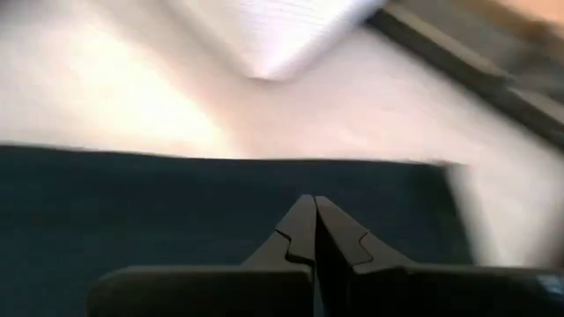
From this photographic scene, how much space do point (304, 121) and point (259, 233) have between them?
11.7cm

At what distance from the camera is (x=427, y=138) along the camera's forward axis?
272 mm

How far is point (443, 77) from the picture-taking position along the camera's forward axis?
29.5cm

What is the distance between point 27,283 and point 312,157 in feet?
0.82

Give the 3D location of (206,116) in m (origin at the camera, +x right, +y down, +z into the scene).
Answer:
(-0.076, -0.043, 0.287)

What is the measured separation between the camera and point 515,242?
0.24 meters

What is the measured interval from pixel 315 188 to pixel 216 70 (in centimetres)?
16.6

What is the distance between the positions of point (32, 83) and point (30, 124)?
5.2cm

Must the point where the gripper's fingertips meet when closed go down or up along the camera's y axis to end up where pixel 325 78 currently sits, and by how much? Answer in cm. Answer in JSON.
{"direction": "up", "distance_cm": 10.3}

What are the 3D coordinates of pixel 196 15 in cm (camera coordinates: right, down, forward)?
(-9.9, -16.6, 32.7)

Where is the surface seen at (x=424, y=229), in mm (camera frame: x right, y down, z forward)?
(120, 59, 240)

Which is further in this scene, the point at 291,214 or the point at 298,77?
the point at 298,77

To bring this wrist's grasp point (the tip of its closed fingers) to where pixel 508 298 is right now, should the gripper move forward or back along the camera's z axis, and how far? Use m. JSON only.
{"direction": "back", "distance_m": 0.075}

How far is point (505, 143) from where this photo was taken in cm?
26.9

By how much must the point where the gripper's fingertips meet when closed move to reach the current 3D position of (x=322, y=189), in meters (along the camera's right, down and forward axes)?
(0.024, 0.008, 0.144)

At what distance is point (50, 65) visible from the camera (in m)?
0.31

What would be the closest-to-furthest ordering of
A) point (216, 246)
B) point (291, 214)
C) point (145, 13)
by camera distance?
point (291, 214) < point (216, 246) < point (145, 13)

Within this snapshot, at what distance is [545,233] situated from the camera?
0.785ft

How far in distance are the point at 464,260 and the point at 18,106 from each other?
1.480ft

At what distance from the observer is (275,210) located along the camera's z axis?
24.3cm

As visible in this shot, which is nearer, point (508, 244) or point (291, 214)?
point (291, 214)

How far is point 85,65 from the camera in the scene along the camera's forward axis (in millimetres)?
312

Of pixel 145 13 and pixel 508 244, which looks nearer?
pixel 508 244

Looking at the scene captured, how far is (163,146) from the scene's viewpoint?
0.28 metres

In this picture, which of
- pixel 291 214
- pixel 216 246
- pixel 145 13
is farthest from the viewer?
pixel 145 13

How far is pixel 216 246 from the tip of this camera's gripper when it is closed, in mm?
145

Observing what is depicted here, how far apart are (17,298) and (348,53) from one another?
1.190 ft
